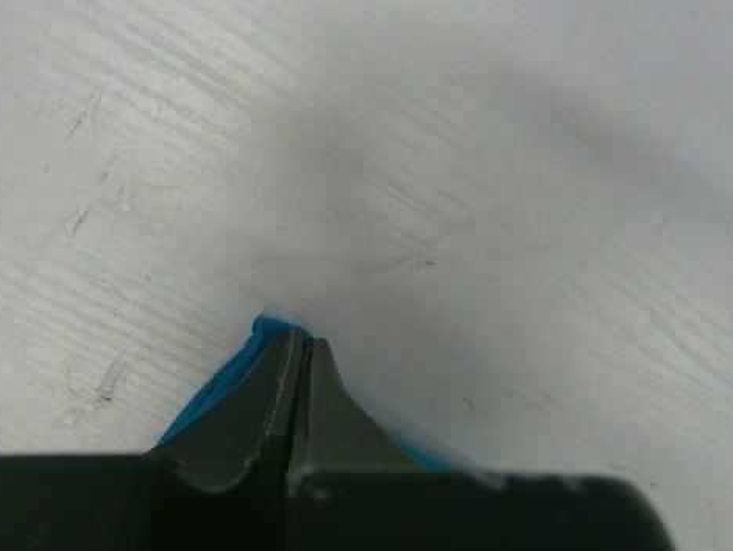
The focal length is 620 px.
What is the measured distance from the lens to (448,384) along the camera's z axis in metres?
0.160

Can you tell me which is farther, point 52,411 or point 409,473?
point 52,411

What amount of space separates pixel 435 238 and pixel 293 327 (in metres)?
0.041

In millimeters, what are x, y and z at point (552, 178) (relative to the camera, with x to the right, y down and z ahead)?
(45, -23, 151)

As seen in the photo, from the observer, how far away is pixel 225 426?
88mm

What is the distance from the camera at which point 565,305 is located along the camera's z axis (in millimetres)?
158

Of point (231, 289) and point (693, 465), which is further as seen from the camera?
point (693, 465)

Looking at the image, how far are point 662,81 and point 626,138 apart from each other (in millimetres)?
15

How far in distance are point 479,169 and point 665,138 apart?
45 mm

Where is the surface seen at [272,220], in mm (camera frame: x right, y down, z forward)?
(-23, -13, 147)

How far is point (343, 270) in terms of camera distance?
15.1 centimetres

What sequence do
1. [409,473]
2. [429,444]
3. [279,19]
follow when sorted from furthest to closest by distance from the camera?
[429,444] > [279,19] > [409,473]

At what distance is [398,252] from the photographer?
15.1 cm

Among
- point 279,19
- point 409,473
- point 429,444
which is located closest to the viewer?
point 409,473

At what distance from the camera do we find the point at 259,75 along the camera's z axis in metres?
0.140

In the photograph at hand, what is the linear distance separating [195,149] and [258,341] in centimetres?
4.9

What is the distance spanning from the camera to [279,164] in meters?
0.144

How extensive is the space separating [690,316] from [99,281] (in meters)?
0.149

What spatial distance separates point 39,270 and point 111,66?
52 mm

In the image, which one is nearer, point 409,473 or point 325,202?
point 409,473

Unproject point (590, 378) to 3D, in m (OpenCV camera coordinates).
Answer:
(0.058, 0.027, 0.163)

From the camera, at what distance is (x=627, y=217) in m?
0.155

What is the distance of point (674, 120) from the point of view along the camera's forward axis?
0.151m
